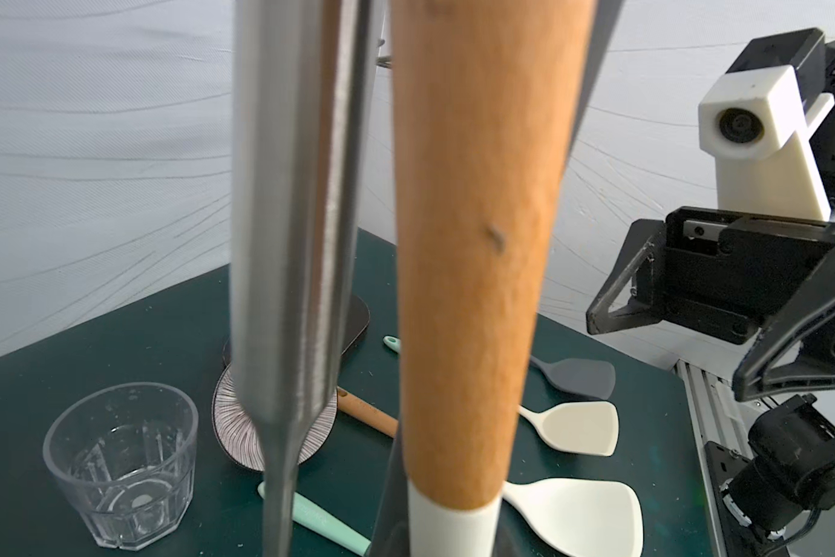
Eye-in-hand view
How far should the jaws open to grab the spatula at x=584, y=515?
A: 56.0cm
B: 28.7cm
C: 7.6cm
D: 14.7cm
C: 7.6cm
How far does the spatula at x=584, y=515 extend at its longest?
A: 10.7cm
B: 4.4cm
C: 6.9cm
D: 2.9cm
A: 10.7cm
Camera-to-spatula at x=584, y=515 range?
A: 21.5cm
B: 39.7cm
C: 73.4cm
B: 39.7cm
